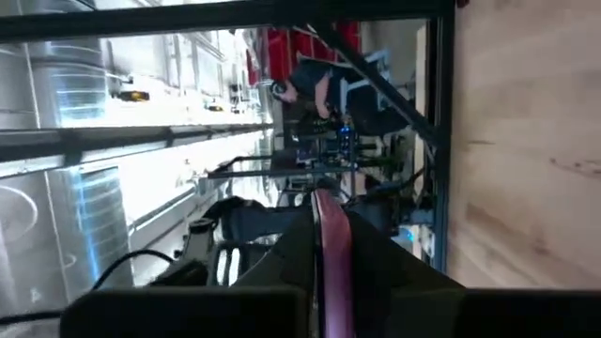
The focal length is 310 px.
> Is distance camera to the surface at (69, 144) smaller than 3 metres?
A. Yes
B. No
A
> Now find how far the surface at (520, 69) is from the surface at (189, 30).
A. 0.492 metres
B. 0.725 metres
A
> How far away from the viewer does the surface at (93, 102) sit?
A. 2.466 metres
B. 0.946 metres
C. 1.527 metres
D. 3.981 metres
A
> The surface at (529, 106) nearer to the lens than the surface at (122, 92)?
A. Yes
B. No
A
> does the surface at (189, 30) sit further than 0.4 metres away from the lens
A. Yes
B. No
A
